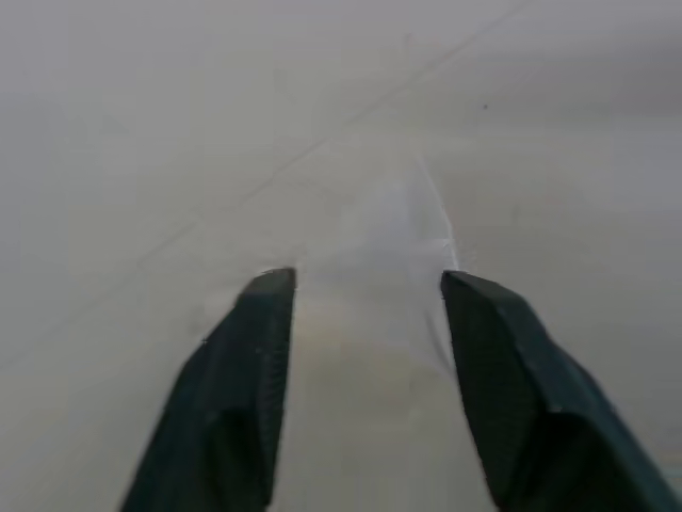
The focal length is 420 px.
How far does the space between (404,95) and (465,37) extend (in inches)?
2.19

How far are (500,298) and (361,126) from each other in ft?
0.434

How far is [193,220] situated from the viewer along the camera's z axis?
17.2 cm

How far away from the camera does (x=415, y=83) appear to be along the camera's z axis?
20.1 cm

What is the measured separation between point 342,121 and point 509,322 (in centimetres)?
14.7

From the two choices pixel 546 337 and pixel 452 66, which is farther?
pixel 452 66

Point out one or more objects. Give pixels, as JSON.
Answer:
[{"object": "funnel", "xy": [400, 229]}]

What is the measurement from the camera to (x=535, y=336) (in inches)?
2.59

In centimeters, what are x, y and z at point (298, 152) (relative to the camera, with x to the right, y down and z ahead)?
(-1.8, -4.6, 18.5)

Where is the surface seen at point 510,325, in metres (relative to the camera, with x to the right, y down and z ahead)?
(0.027, 0.011, 0.067)

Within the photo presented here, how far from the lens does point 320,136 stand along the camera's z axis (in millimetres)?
189

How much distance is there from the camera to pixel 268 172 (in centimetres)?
18.1

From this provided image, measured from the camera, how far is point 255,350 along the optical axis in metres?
0.066

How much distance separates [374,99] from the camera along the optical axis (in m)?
0.199

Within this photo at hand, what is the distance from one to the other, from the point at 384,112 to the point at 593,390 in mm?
157

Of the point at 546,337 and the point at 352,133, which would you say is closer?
the point at 546,337

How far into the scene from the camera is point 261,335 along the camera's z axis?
68 mm
